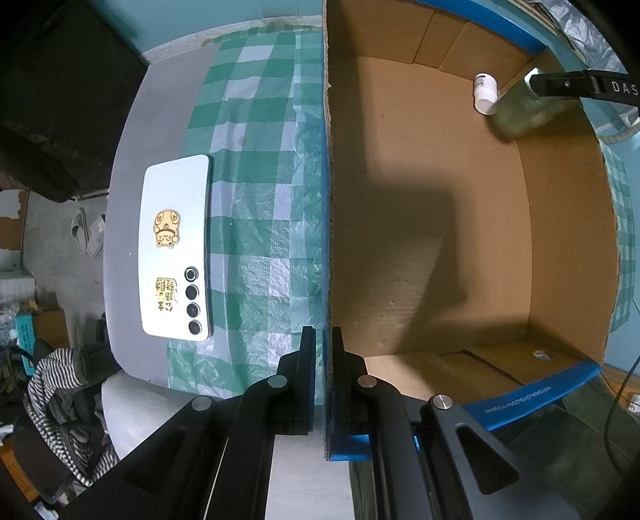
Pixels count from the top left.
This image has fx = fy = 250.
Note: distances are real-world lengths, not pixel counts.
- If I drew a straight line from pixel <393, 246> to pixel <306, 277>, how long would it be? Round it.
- ~3 in
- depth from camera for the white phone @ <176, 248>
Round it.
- ~7 in
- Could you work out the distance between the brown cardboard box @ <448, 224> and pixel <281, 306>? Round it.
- ~6 in
